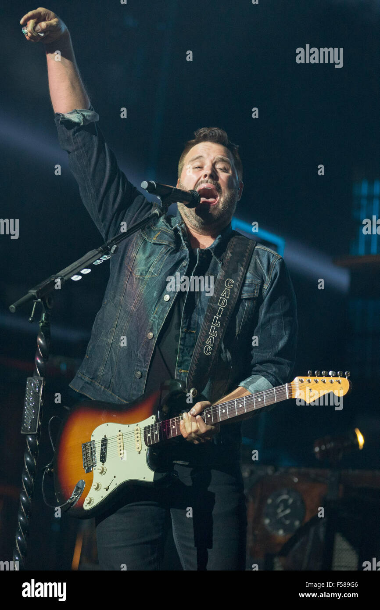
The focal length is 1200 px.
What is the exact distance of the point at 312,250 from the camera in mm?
6160

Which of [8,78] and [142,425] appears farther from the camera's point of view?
[8,78]

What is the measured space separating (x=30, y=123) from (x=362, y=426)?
2498mm

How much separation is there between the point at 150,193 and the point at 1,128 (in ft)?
7.85

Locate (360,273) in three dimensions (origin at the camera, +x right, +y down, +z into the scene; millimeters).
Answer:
(886, -165, 6227)

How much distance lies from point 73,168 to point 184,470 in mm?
1787

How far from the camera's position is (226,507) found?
478 centimetres

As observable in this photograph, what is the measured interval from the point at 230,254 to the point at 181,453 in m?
1.11

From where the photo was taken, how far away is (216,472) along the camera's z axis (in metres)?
4.87

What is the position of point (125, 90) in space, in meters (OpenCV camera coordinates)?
(-0.36, -1.19, 6.66)

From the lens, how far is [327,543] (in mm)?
6199

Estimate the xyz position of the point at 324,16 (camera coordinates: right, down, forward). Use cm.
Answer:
(74, -157, 652)

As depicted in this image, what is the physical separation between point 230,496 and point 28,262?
2.38 metres

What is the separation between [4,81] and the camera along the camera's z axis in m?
6.81

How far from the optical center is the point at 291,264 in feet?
19.9

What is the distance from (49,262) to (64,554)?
1823 mm

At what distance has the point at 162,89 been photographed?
21.8 feet

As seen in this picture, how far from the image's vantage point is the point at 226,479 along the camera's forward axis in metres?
4.86

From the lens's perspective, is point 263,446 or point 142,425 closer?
point 142,425

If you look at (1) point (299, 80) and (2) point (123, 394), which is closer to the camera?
(2) point (123, 394)

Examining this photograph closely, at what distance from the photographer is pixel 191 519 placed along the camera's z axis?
15.8ft
